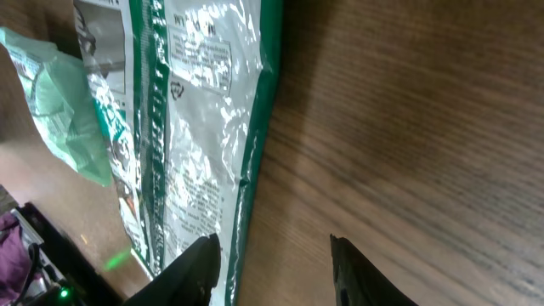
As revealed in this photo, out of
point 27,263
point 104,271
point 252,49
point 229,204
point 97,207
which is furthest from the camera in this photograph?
point 27,263

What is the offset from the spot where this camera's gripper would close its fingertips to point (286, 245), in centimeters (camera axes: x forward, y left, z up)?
(4.9, -0.9, -1.4)

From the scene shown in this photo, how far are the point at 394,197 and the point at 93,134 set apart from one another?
168 mm

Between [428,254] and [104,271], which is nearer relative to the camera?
[428,254]

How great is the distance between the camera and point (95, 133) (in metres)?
0.166

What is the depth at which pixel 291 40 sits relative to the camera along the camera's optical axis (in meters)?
0.103

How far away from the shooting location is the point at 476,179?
8.5cm

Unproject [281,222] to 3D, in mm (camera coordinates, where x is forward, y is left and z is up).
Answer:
(140, -6, -36)

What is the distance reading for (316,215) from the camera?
0.126m

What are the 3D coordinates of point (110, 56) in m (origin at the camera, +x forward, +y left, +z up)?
(0.133, 0.077, 0.046)

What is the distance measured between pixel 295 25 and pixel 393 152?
57mm

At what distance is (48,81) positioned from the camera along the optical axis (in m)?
0.145

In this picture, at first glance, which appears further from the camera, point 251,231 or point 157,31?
point 251,231

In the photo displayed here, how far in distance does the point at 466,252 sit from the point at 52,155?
0.382 metres

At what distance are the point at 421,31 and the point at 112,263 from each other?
372mm

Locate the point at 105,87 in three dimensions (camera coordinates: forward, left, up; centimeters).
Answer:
(14.3, 8.5, 3.3)

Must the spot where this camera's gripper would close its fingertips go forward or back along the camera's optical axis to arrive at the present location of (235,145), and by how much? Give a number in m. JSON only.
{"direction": "forward", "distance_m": 0.024}

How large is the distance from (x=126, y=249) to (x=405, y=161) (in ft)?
0.933

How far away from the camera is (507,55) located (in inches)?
2.82

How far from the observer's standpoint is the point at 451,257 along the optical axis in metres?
0.098

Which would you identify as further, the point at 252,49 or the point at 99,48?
the point at 99,48

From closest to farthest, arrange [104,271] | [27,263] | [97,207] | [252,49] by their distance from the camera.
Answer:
[252,49] → [97,207] → [104,271] → [27,263]

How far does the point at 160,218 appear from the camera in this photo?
0.540 feet

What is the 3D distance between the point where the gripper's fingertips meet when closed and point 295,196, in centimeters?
3.9

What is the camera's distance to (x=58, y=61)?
5.78 inches

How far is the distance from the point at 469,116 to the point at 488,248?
4.5 cm

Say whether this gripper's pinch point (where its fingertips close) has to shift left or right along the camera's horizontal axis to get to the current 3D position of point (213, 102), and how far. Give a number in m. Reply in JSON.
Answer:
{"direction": "left", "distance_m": 0.023}
